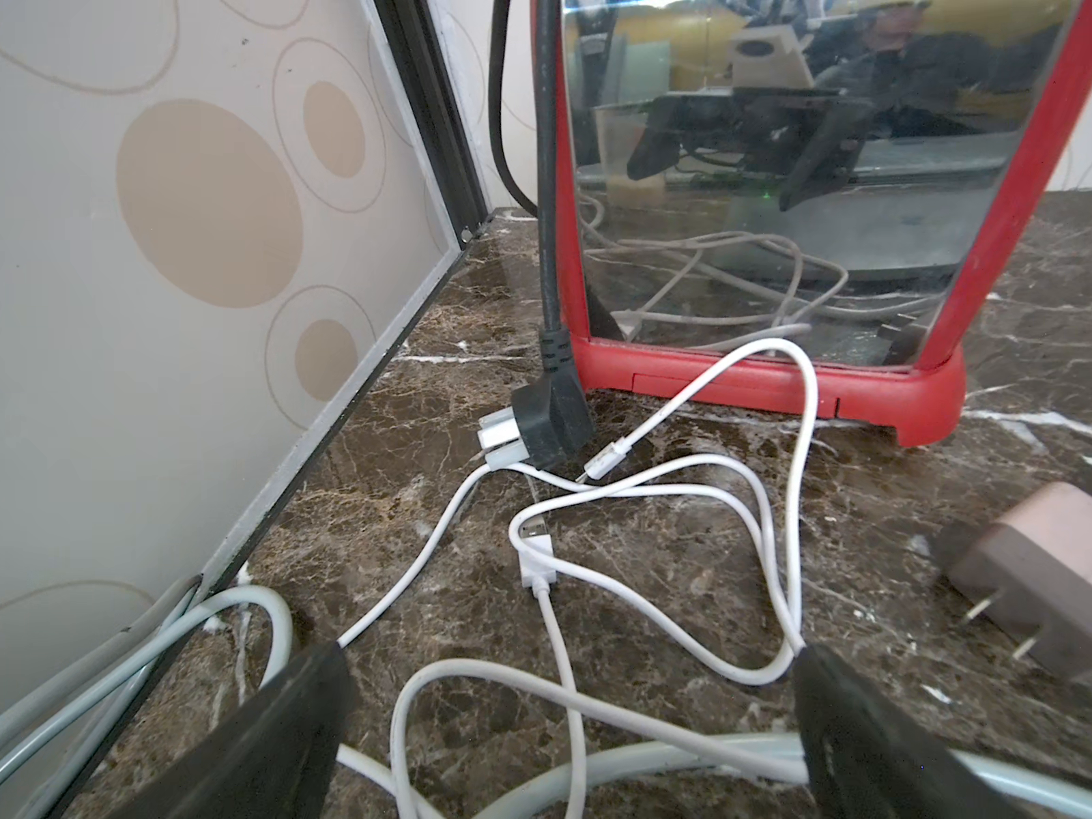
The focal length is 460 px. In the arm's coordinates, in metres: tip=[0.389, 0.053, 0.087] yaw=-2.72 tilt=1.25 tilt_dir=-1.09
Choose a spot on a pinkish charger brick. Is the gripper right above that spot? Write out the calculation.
Pinkish charger brick: pixel (1067, 583)
Spot straight below the gripper: (600, 738)
Offset right in the picture ≈ 0.145 m
Offset up in the picture ≈ 0.032 m
Picture right, in the arm's axes = (cos(yaw), sin(yaw)) = (cos(-2.72), sin(-2.72)) = (-0.912, -0.409)
Picture up, in the arm's axes = (-sin(yaw), cos(yaw)) = (0.409, -0.912)
Move = offset right × picture right + offset up × picture up = 0.145 × (-0.912, -0.409) + 0.032 × (0.409, -0.912) = (-0.119, -0.088) m
Target = tip + move = (0.389, 0.053) + (-0.119, -0.088) = (0.270, -0.035) m
Length of the move = √((-0.119)² + (-0.088)²) = 0.148 m
Lined up (within 0.02 m)? 0.148 ≥ 0.02, so no
